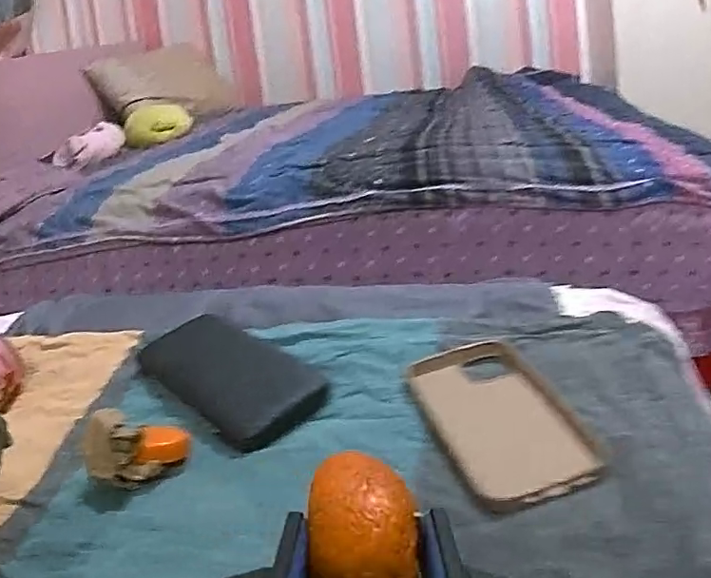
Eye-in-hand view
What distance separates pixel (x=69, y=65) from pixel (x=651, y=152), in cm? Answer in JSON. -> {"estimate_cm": 237.4}
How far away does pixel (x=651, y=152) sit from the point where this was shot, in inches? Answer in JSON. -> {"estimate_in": 36.3}
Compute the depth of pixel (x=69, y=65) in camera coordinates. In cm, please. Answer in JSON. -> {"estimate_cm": 228.0}
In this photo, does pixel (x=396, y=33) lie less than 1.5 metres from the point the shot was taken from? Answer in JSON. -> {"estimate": false}
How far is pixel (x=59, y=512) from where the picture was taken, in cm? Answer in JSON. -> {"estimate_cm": 30.2}
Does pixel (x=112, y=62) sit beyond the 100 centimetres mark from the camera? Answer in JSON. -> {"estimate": true}
